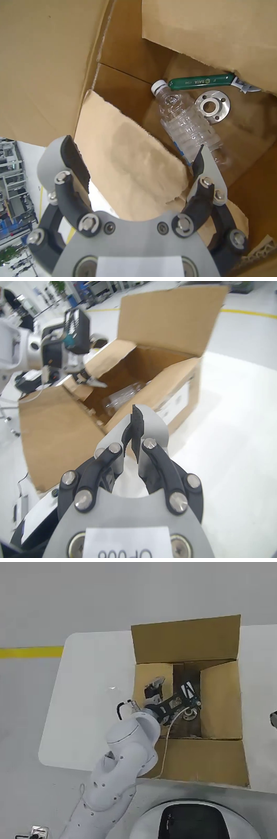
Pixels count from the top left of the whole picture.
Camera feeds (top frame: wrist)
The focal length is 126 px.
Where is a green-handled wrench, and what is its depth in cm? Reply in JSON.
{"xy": [200, 81], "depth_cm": 21.3}
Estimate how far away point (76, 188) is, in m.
0.08
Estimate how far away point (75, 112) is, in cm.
19.6
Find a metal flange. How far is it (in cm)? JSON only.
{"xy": [212, 106], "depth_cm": 21.7}
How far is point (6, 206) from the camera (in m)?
3.62
